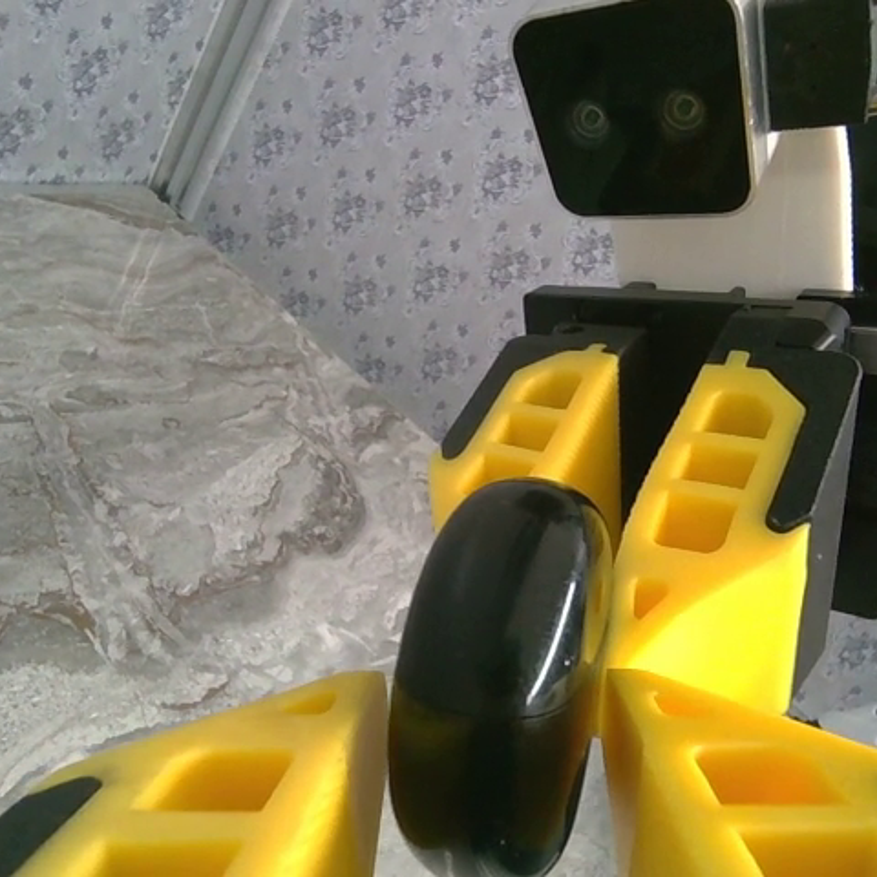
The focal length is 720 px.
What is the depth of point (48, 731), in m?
0.328
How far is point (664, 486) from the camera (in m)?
0.105
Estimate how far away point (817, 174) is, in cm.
13.4
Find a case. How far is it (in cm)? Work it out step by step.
Pixel: (510, 623)
Edge pixels: (401, 650), (595, 692)
Apparent size = sqrt((595 - 401)^2 + (692 - 650)^2) = 198 px
Real size ≈ 2.1 cm
Depth = focal length * real size / apparent size = 720 * 2.1 / 198 = 7.6 cm
